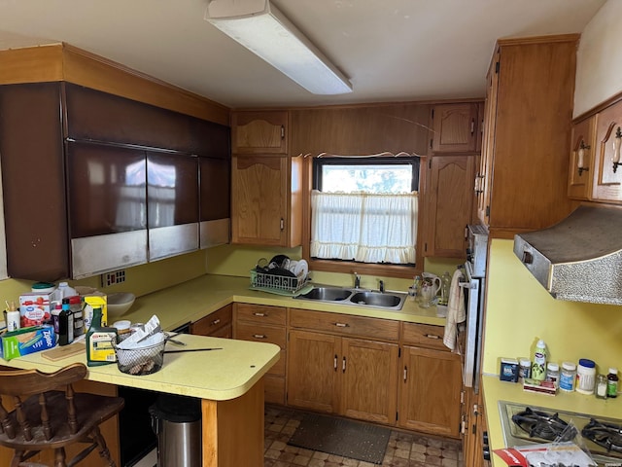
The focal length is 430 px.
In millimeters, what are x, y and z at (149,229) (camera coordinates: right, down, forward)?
(-1005, -27, 2666)

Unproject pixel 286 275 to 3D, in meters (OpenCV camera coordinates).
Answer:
(-0.20, 0.34, 3.40)

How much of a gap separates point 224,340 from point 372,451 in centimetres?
141

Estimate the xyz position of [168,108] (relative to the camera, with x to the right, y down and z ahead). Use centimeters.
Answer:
(-93, -81, 279)

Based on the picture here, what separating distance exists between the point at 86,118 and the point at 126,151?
31 cm

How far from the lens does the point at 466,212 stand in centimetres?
312

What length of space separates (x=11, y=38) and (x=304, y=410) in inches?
114

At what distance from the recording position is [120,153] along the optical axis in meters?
2.40

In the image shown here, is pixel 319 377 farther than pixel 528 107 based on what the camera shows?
Yes

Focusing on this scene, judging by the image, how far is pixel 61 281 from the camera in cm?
243

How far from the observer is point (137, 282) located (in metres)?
3.12

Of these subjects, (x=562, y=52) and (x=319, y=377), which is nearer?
(x=562, y=52)

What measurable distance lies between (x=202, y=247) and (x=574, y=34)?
8.55ft

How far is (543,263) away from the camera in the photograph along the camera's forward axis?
119 cm

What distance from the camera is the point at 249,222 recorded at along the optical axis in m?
3.62

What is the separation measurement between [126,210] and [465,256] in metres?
2.30

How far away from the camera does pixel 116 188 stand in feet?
7.82

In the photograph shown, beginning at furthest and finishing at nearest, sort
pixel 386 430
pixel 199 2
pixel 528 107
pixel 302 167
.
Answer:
1. pixel 302 167
2. pixel 386 430
3. pixel 528 107
4. pixel 199 2

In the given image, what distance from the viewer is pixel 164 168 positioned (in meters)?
2.79

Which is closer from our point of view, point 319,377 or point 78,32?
point 78,32

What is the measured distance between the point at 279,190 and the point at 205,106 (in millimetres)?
850

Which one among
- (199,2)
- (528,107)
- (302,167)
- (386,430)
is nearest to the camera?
(199,2)

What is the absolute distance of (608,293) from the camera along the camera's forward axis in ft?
3.42
